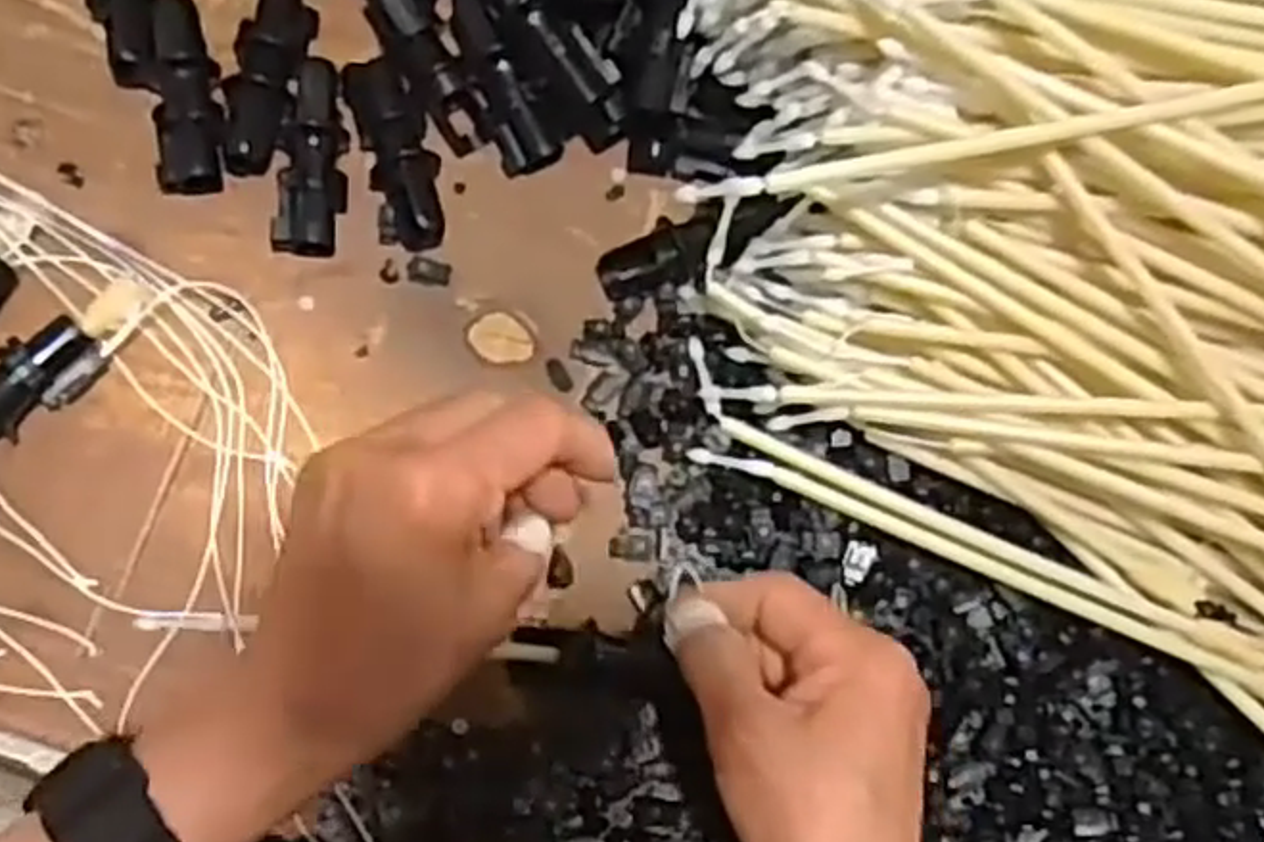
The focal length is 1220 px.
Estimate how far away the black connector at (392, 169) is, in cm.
43.7
